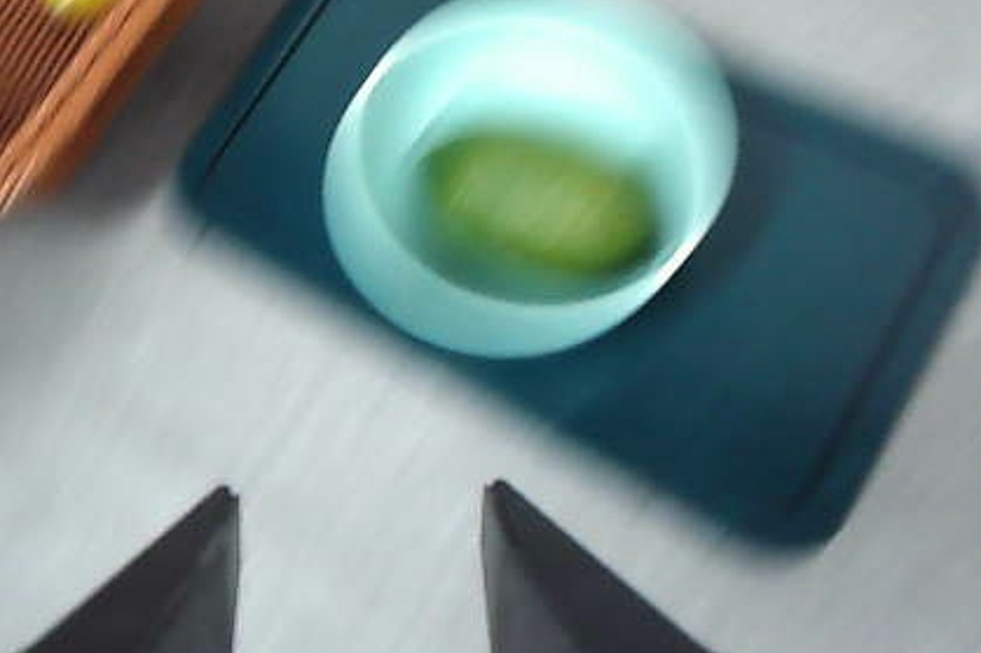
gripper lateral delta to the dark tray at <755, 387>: 133 mm right
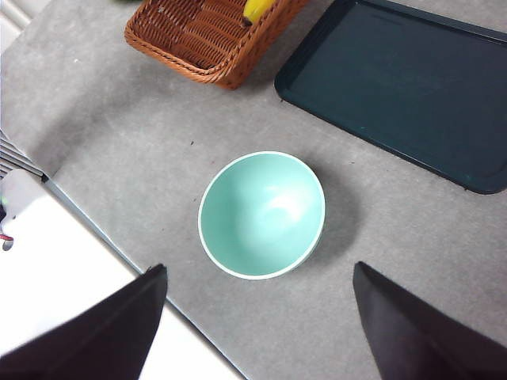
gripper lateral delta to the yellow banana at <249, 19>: 13 mm left
